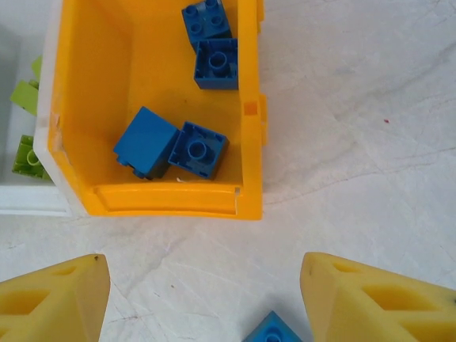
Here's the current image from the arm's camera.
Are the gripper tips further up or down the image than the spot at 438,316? Up.
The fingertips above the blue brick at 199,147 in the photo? No.
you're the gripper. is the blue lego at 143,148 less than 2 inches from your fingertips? No.
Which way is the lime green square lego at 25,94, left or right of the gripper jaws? Left.
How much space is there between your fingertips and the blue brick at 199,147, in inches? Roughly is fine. 5 inches.
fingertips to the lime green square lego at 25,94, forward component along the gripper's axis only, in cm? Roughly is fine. 17 centimetres.
